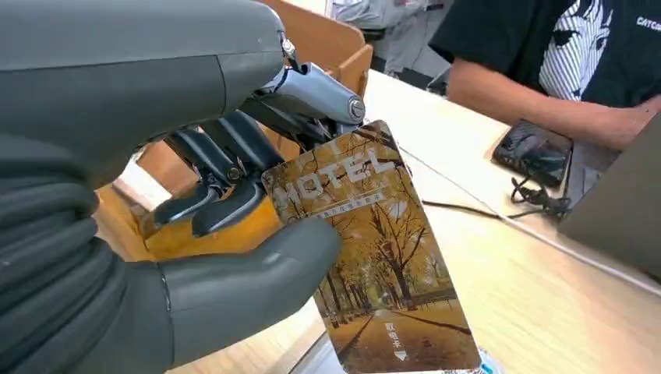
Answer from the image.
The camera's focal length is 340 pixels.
(1) What distance separates pixel <508, 220> from the camera? Give it in millimetres. Number only.
Solution: 320
(2) From the camera's point of view, is pixel <534, 63> or pixel <548, 203> farther away?
Solution: pixel <534, 63>
(3) Could you estimate how far pixel <538, 35> is from the camera? Give it in millimetres. Number only.
Solution: 505
(4) Can you tell how far pixel <493, 52> is from the camera? Give it in millimetres. Number only.
Solution: 520
(5) For the log: distance between pixel <546, 178> and pixel <533, 57>? Give it in millimetres. Number only.
Solution: 260
